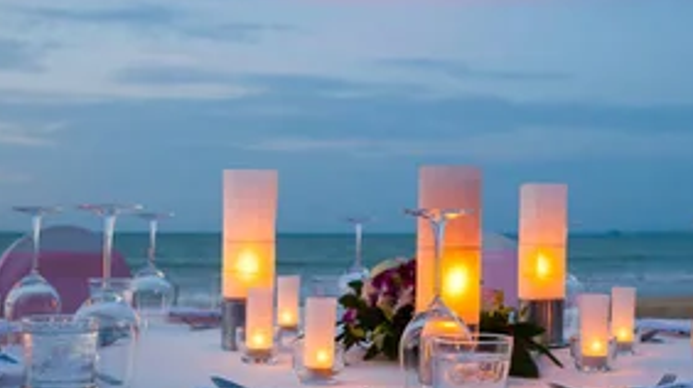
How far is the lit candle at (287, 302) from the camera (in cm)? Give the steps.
Endpoints: (288, 275), (288, 330)
Real size ≈ 11.9 cm
Size in the image = 330 − 275 = 55 px
Focal length ≈ 1010 px
Distance = focal length × real size ÷ size in the image = 1010 × 11.9 ÷ 55 = 218.5 cm
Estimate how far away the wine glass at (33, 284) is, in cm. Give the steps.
Endpoints: (32, 205), (31, 317)
Real size ≈ 22.9 cm
Size in the image = √((32 − 31)² + (317 − 205)²) = 112 px
Distance = focal length × real size ÷ size in the image = 1010 × 22.9 ÷ 112 = 206.5 cm
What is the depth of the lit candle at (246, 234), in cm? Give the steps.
Endpoints: (247, 169), (245, 299)
Real size ≈ 27.8 cm
Size in the image = √((247 − 245)² + (299 − 169)²) = 130 px
Distance = focal length × real size ÷ size in the image = 1010 × 27.8 ÷ 130 = 216.0 cm
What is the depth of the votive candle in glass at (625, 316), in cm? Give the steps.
Endpoints: (624, 286), (623, 352)
Real size ≈ 14.2 cm
Size in the image = √((624 − 623)² + (352 − 286)²) = 66 px
Distance = focal length × real size ÷ size in the image = 1010 × 14.2 ÷ 66 = 217.3 cm
